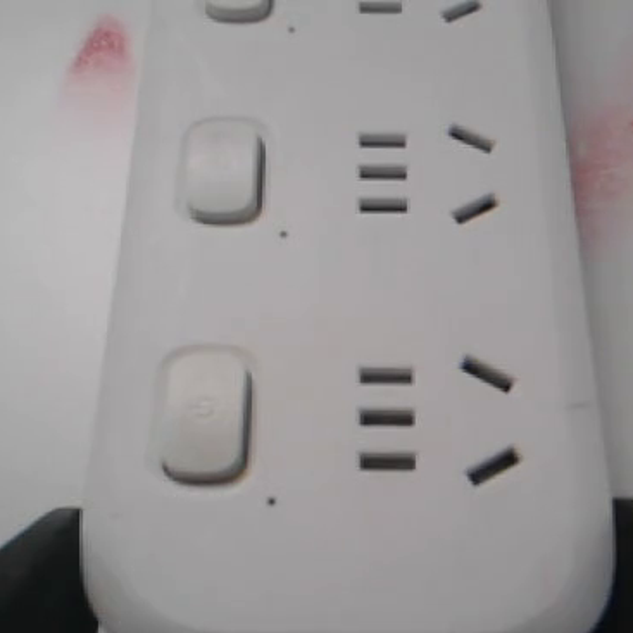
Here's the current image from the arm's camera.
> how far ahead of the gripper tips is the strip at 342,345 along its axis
About 0.2 in, forward only.
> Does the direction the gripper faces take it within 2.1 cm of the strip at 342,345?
no
